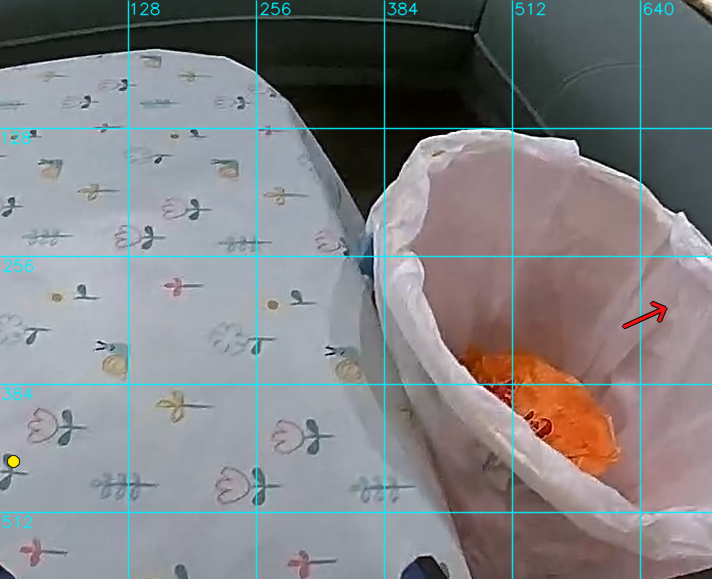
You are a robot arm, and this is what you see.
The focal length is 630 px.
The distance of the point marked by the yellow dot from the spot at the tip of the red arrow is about 39 cm.
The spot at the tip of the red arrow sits 39 cm from the camera.
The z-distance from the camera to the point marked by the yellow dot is 21 cm.
